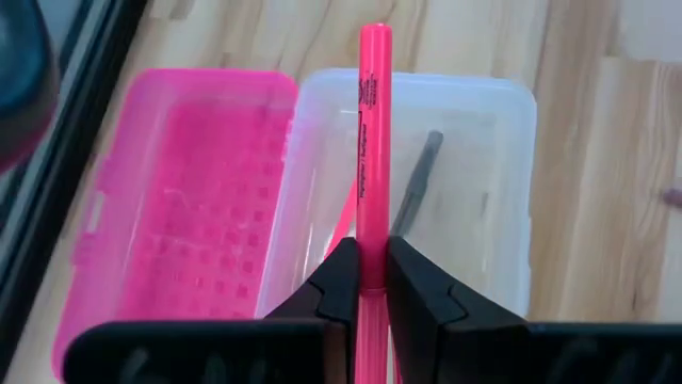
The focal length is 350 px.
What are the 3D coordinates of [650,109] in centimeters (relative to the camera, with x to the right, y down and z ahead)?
(17.7, -5.0, 19.7)

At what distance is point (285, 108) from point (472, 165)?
0.131 m

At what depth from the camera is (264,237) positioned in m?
0.230

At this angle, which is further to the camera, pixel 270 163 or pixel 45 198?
pixel 45 198

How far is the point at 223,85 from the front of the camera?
0.239m

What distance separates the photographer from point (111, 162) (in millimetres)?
238

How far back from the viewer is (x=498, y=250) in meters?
0.199

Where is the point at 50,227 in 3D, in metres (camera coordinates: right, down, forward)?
(-0.229, 0.025, 0.267)

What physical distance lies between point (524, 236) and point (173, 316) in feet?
0.759

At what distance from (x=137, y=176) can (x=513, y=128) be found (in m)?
0.256

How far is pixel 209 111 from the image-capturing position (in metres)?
0.256

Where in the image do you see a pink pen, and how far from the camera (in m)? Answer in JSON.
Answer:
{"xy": [372, 160], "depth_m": 0.097}

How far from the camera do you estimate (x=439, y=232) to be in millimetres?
207

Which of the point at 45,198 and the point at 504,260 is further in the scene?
the point at 45,198

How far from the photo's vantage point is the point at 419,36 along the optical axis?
0.239 meters

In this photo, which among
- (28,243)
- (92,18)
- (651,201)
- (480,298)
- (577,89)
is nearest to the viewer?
(480,298)

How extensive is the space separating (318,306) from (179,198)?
0.722ft

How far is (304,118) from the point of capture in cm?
21.0
